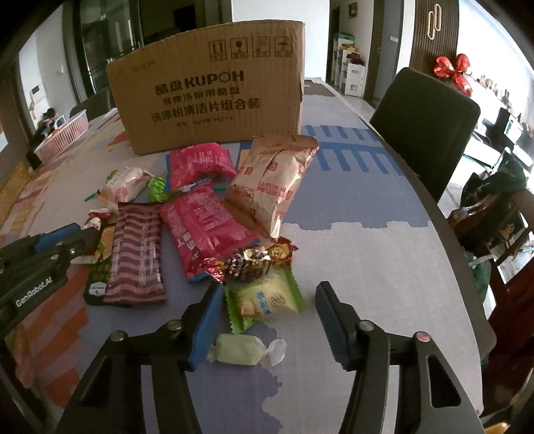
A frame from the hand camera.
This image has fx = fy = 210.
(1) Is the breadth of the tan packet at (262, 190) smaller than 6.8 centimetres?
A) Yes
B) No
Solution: A)
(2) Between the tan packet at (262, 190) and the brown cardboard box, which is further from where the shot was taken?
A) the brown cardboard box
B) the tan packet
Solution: A)
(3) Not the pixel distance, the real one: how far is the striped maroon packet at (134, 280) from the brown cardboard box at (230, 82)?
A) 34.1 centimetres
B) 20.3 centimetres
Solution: B)
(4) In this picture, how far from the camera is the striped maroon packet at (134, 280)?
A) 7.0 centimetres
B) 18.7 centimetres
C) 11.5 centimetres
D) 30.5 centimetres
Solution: C)
